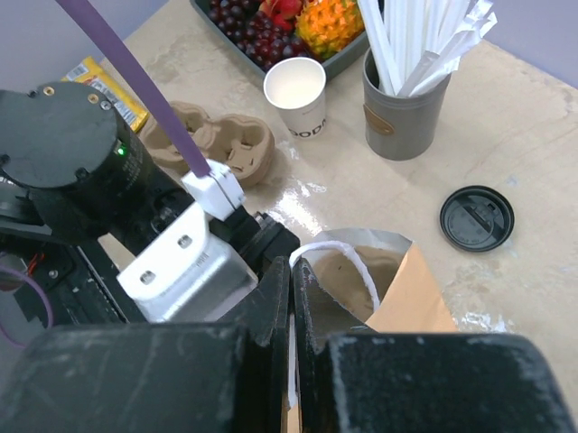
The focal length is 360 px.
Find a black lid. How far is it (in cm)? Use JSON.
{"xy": [476, 216], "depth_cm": 49.2}
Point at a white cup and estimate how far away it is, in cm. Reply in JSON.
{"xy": [293, 85], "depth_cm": 52.4}
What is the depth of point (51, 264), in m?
0.61
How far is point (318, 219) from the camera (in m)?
0.55
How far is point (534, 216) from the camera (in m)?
0.48
